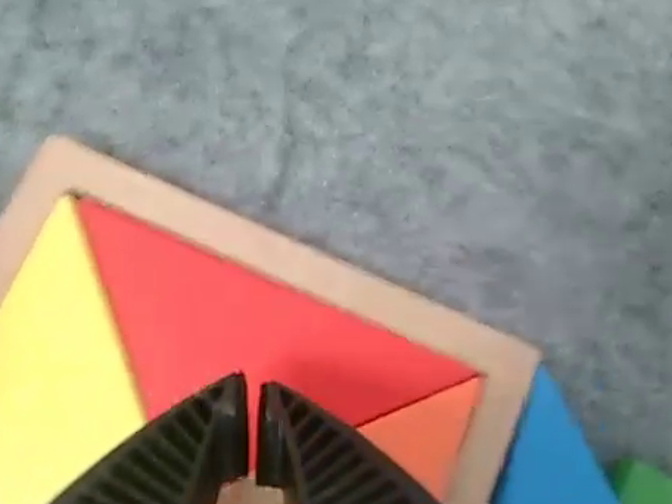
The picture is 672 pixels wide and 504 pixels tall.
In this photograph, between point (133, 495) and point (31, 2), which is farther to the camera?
point (31, 2)

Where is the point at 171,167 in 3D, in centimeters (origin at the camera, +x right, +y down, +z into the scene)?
(-3.9, -2.0, 15.9)

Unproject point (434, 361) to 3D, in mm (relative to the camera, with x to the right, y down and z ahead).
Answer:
(21, 24, 145)

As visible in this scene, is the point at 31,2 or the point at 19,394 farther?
the point at 31,2

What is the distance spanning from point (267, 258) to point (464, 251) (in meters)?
0.049

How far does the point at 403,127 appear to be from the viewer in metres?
0.169

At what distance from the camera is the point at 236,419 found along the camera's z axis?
0.108m

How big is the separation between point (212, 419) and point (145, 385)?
36mm

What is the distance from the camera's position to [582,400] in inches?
6.16

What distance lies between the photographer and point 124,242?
0.143 metres

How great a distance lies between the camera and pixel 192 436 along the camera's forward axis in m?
0.103

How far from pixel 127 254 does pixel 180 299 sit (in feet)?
0.050

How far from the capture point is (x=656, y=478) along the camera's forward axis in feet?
0.480

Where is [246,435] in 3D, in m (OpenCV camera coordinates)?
(-0.016, 0.032, 0.115)

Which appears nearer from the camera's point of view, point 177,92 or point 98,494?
point 98,494

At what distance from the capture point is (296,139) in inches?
6.48

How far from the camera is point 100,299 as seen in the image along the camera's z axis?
0.459ft

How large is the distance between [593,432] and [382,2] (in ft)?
0.388

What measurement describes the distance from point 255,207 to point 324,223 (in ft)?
0.056

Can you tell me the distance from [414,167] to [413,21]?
4.0 cm

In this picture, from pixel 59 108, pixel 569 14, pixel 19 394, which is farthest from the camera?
pixel 569 14

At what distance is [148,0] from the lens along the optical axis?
170mm

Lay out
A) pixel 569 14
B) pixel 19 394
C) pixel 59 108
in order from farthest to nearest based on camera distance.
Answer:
pixel 569 14, pixel 59 108, pixel 19 394
